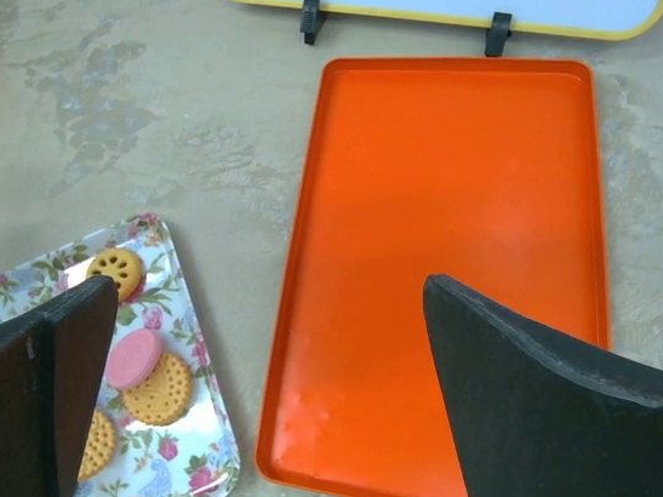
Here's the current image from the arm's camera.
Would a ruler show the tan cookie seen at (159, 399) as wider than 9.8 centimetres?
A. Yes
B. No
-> B. No
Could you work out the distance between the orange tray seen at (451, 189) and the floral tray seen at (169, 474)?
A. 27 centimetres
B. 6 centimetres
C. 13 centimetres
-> A. 27 centimetres
